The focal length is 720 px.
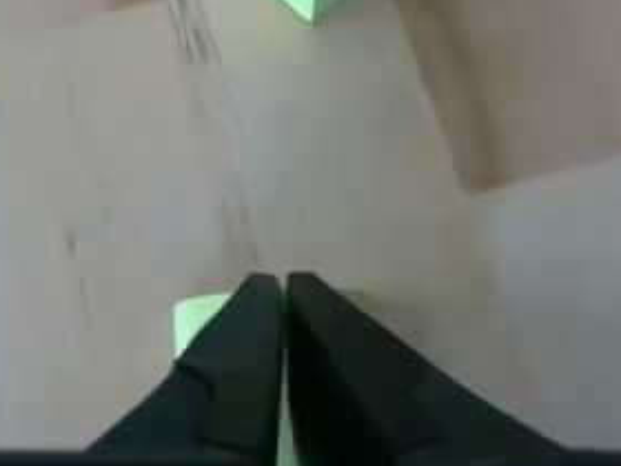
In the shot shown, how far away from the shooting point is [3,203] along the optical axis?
0.435 feet

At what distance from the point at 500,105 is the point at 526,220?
22 millimetres

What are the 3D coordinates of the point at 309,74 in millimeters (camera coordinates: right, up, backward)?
(-1, 31, -139)

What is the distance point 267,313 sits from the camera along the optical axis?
90mm

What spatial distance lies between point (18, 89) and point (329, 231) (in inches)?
2.68

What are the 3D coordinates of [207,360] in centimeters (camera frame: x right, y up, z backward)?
(-1.1, -1.3, -7.6)

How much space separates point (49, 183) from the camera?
0.438ft

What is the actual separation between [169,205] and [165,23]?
38 mm

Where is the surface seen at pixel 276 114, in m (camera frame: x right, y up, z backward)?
(-0.007, 0.023, -0.137)

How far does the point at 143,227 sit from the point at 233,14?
4.7cm

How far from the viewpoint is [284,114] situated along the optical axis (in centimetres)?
13.7

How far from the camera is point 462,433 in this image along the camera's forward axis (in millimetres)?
65

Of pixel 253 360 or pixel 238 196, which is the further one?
pixel 238 196

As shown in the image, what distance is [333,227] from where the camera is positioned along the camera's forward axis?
0.13 metres

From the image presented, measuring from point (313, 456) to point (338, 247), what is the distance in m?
0.05

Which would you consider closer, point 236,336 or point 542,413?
point 236,336

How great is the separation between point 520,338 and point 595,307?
0.047 ft

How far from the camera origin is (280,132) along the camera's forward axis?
0.14 meters

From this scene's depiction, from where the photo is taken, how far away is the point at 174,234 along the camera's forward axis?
5.20 inches

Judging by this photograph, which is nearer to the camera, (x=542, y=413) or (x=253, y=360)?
(x=253, y=360)

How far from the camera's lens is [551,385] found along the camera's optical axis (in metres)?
0.13
